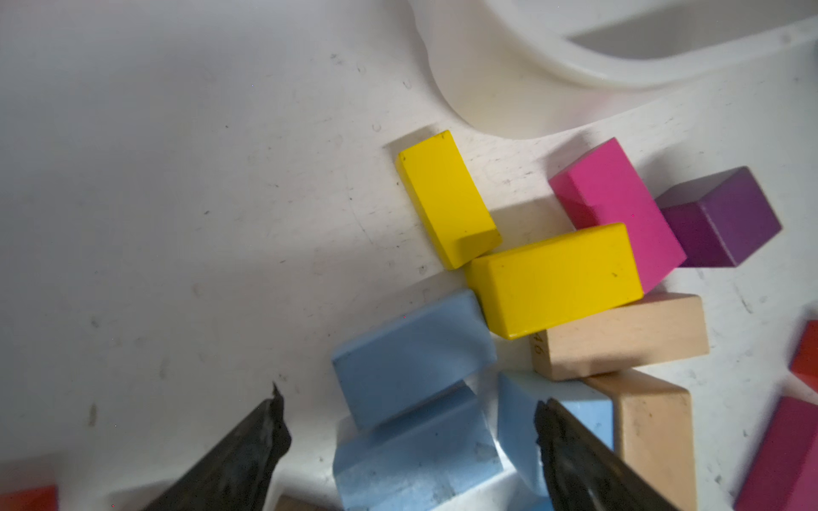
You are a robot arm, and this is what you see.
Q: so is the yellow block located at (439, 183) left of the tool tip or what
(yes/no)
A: no
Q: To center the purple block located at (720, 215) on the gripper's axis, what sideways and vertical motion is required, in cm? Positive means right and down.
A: +12.4, -4.8
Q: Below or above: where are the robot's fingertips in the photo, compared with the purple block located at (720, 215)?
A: below
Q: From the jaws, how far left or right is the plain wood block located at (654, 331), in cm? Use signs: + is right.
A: +10.6
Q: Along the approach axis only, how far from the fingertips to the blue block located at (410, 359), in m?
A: 0.018
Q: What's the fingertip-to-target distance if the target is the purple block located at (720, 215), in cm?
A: 14.0
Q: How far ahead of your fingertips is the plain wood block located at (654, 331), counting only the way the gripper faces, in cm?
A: 3.3
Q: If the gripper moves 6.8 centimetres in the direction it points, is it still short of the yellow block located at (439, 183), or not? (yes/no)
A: no
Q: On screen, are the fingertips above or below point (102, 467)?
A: above
